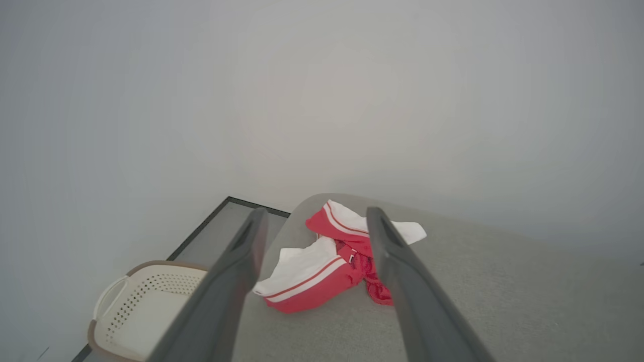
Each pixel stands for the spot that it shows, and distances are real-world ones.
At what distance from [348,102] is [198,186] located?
0.587 metres

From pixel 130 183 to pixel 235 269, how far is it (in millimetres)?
696

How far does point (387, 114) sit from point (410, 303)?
57.6 centimetres

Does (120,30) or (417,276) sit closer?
(417,276)

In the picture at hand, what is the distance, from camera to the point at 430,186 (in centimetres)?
66.2

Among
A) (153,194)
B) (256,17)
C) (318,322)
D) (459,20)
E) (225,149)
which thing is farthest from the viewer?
(225,149)

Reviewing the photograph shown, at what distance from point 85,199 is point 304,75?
0.560 m

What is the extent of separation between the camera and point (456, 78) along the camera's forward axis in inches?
19.74

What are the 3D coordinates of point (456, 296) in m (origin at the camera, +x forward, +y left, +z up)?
(0.373, -0.207, -0.163)

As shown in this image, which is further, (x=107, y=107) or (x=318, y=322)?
(x=107, y=107)

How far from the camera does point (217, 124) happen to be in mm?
740

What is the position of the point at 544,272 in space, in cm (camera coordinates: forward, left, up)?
(40.9, -38.5, -14.2)

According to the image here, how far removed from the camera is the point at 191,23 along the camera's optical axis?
0.585 metres

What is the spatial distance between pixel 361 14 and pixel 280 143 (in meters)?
0.372

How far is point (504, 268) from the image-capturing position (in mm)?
414

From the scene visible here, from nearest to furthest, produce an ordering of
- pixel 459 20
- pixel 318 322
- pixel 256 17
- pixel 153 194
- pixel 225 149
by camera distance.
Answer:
1. pixel 318 322
2. pixel 459 20
3. pixel 256 17
4. pixel 153 194
5. pixel 225 149

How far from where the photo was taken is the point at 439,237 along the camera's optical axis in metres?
0.471

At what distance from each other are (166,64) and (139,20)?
4.18 inches

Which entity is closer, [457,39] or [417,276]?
[417,276]

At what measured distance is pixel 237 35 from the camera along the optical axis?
574 mm

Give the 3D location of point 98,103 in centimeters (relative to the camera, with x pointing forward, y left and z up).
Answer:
(48.5, 46.4, 18.1)

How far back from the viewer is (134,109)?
560 millimetres

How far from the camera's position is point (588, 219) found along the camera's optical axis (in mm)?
591
